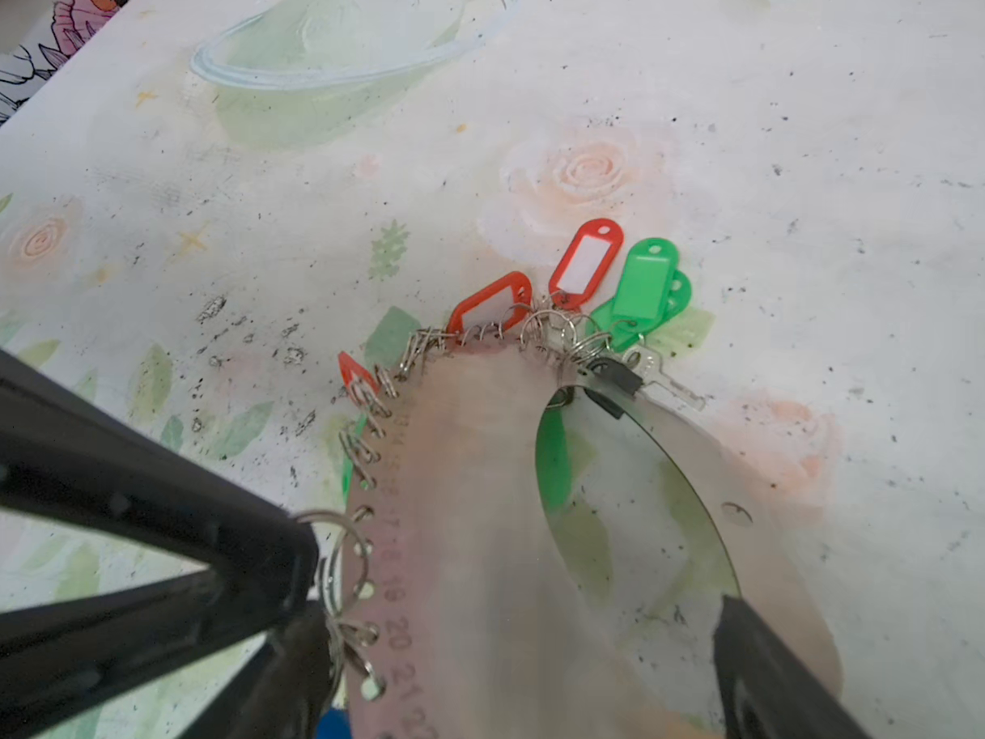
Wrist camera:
Q: distance left right from fingers to the silver metal key, in centimetres? Leave out the unit. Use signs: + is left.
A: -5.1
Q: How far forward of the tool tip is the silver metal key, along the tool axis, in centimetres? Leave out the unit.
A: 12.8
